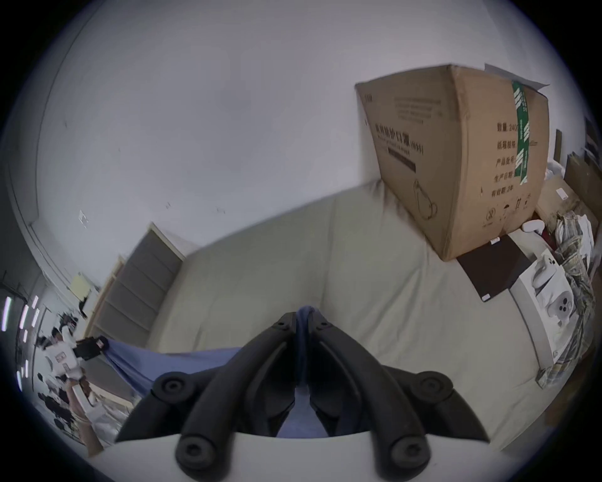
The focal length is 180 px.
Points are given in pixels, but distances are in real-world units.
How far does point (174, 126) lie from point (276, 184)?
0.660 m

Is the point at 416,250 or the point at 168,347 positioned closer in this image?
the point at 416,250

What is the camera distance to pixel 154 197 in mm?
903

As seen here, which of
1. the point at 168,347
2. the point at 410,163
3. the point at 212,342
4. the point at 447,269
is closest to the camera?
the point at 447,269

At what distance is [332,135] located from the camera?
74.7cm

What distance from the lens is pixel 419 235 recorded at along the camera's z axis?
1.727 feet

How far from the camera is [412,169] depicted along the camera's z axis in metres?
0.469

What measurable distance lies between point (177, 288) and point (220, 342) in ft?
2.129

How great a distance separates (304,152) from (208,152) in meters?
0.502

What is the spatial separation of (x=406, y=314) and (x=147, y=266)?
54.80 inches

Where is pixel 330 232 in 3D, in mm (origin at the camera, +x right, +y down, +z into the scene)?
(121, -37, 723)

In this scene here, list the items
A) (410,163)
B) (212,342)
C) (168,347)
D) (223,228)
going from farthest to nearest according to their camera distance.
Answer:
(223,228) > (168,347) > (212,342) > (410,163)

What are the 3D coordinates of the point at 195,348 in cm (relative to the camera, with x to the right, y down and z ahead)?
(-42.7, 43.2, 55.5)

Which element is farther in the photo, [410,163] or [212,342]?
[212,342]

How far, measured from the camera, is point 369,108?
1.906ft

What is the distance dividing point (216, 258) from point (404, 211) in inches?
39.11

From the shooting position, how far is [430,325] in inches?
12.88

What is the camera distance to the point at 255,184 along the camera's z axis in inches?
35.89

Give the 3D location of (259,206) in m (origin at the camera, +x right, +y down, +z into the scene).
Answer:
(-0.241, -0.199, 1.003)

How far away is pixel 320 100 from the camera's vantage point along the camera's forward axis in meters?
0.633

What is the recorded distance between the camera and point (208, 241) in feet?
3.821

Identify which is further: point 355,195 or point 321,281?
point 355,195

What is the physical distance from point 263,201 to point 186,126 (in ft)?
1.999
